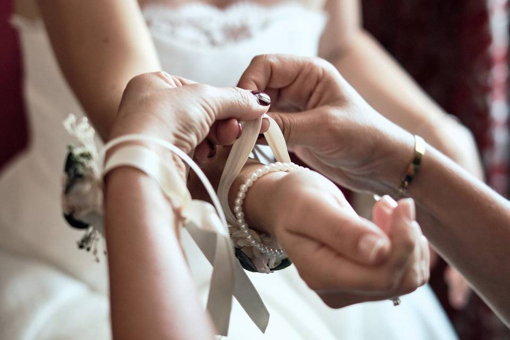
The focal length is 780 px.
From the image, the width of the string of white pearl is estimated at 57 mm.
Comparing how far the gold bangle bracelet at (413, 164) and the string of white pearl are from the camera, the farther is the gold bangle bracelet.
